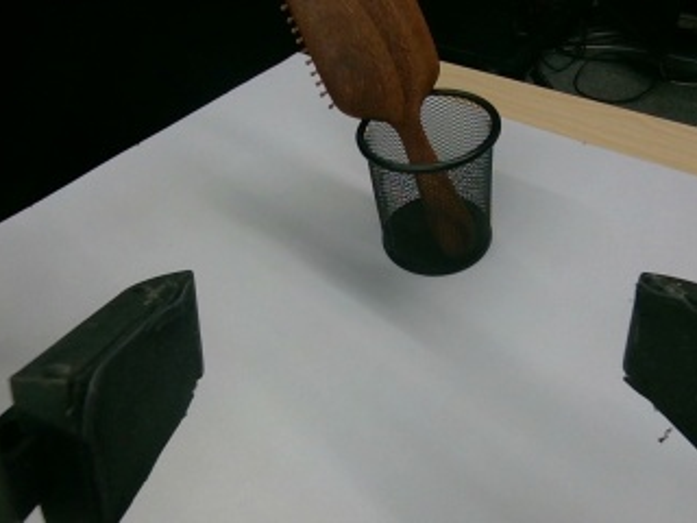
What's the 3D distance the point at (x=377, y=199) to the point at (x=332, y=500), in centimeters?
18.3
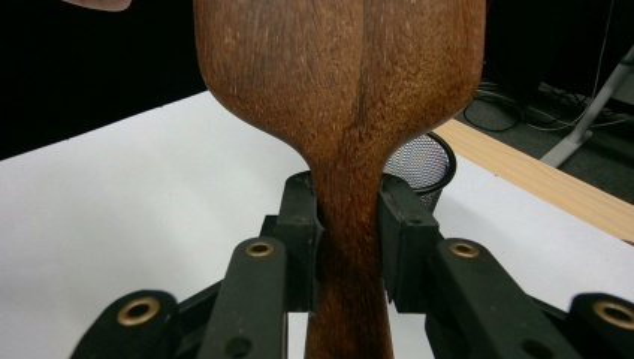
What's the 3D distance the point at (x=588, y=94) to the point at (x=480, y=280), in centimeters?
198.2
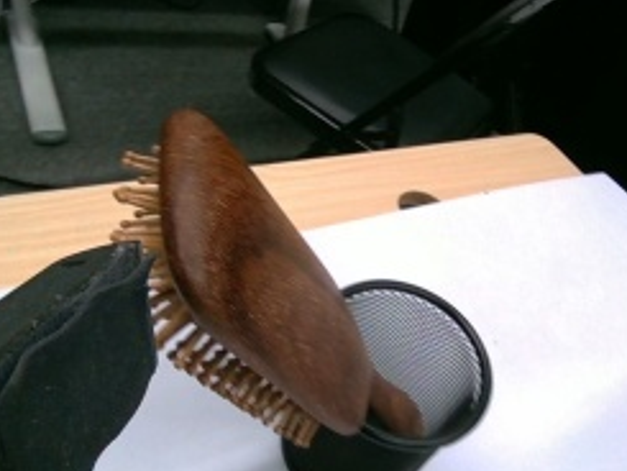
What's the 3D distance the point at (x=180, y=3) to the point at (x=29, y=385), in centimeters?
207.2
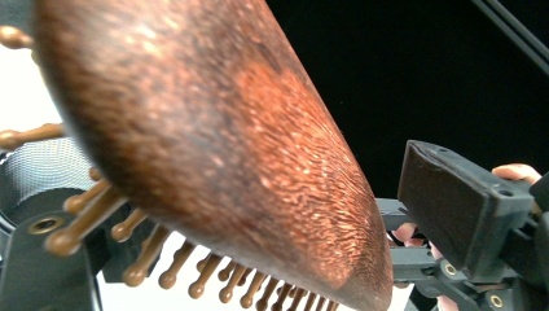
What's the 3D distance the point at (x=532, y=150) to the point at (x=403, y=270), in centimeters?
96.2
